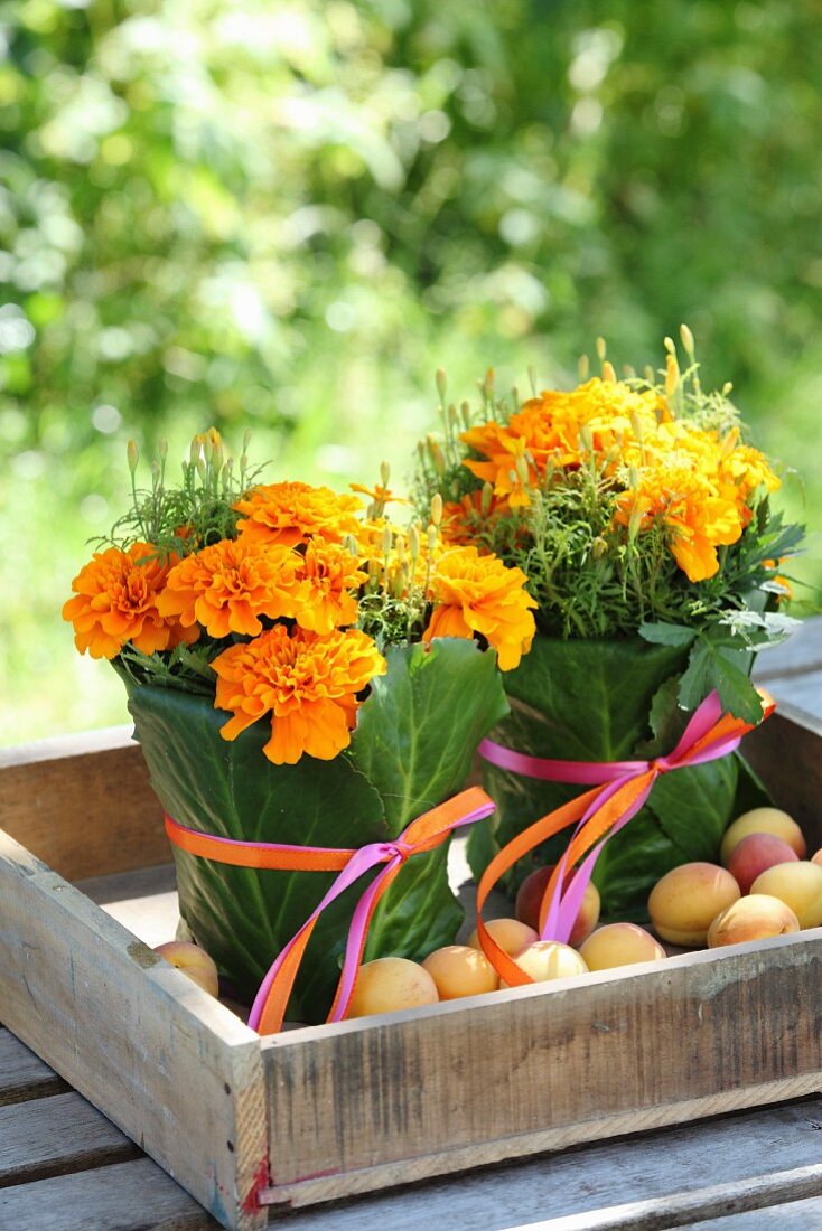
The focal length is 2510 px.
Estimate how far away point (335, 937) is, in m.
1.226
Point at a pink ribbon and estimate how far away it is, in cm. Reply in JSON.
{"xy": [610, 786], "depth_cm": 131.0}
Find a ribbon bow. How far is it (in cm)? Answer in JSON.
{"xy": [347, 875], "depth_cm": 119.8}
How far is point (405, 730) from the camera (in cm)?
120.4
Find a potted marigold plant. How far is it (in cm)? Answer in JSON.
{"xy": [620, 599], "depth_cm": 128.8}
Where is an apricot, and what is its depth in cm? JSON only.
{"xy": [391, 987], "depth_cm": 117.0}
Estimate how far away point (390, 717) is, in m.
1.194
